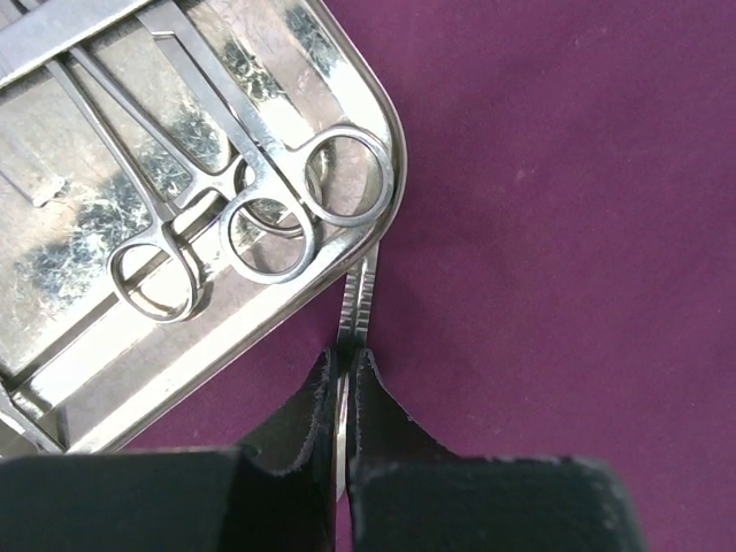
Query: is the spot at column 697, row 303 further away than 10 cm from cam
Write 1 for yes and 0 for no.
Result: 1
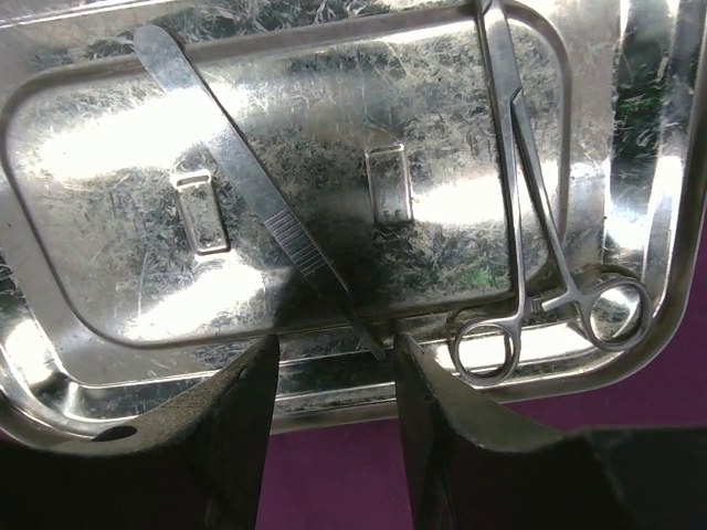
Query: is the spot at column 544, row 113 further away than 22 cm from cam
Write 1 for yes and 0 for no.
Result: 0
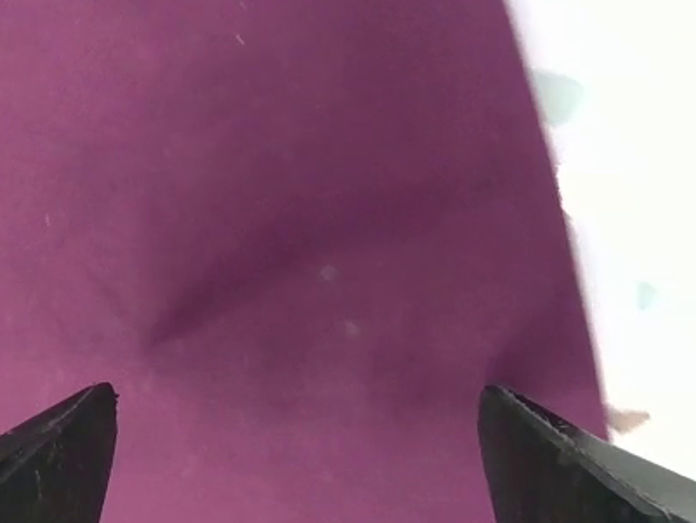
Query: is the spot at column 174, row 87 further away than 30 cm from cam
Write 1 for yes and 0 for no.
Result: 0
